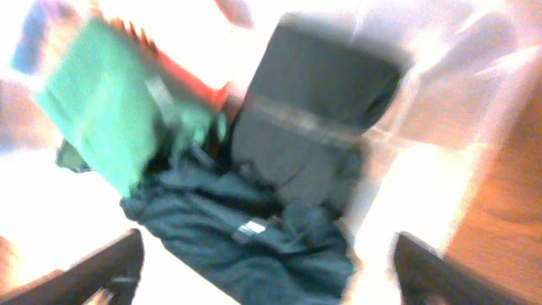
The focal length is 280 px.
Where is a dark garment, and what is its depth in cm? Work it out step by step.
Location: (272, 258)
Opposite edges: (140, 188), (345, 285)
Apparent span = √((345 - 140)² + (285 - 188)²) = 227 px
Real span ≈ 18.4 cm
Depth = focal length × real span / apparent span = 280 × 18.4 / 227 = 22.7 cm
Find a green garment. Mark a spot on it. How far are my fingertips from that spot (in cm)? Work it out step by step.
Where the fingertips would meet: at (267, 252), depth ≈ 9.5 cm
Green garment: at (123, 113), depth ≈ 23.6 cm
Forward = object depth - fingertip depth = 23.6 - 9.5 = 14.1 cm
Right of the fingertips ≈ -12.5 cm
Down from the fingertips ≈ -6.8 cm
Straight-line distance = √(forward² + right² + down²) = √(14.1² + (-12.5)² + (-6.8)²) = 20.0 cm
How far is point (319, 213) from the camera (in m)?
0.23
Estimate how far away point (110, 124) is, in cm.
23.9
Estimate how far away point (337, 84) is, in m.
0.23
